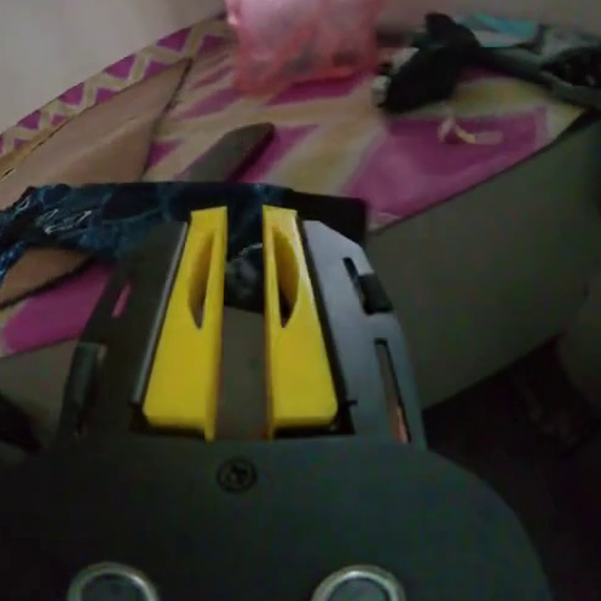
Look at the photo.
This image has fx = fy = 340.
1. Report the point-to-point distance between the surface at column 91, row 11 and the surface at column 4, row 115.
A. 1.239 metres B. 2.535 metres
A
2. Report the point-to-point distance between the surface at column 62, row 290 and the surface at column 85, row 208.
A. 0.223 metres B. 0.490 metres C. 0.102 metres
A
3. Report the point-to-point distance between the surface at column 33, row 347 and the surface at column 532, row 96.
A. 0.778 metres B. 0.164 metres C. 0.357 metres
A
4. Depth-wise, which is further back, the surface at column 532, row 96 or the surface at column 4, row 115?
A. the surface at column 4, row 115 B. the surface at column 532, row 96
A
